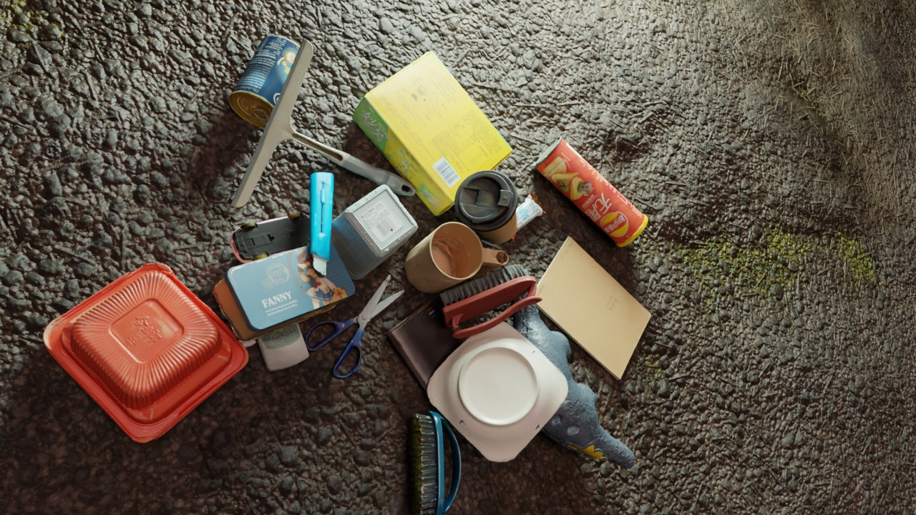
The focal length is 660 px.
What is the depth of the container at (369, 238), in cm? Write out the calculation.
Opposite edges: (339, 256), (405, 207)
Physical size across the line of sight ≈ 11.4 cm
Apparent size = √((405 - 339)² + (256 - 207)²) = 82 px
Distance = focal length · physical size / apparent size = 660 · 11.4 / 82 = 91.8 cm
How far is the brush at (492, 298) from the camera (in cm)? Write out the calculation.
Opposite edges: (443, 319), (536, 282)
Physical size across the line of sight ≈ 14.5 cm
Apparent size = √((536 - 443)² + (319 - 282)²) = 100 px
Distance = focal length · physical size / apparent size = 660 · 14.5 / 100 = 95.7 cm
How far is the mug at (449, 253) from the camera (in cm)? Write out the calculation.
Opposite edges: (413, 286), (502, 250)
Physical size across the line of sight ≈ 14.0 cm
Apparent size = √((502 - 413)² + (286 - 250)²) = 96 px
Distance = focal length · physical size / apparent size = 660 · 14.0 / 96 = 96.2 cm
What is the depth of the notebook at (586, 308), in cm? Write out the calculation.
Opposite edges: (548, 266), (635, 348)
Physical size across the line of sight ≈ 20.3 cm
Apparent size = √((635 - 548)² + (348 - 266)²) = 120 px
Distance = focal length · physical size / apparent size = 660 · 20.3 / 120 = 111.7 cm
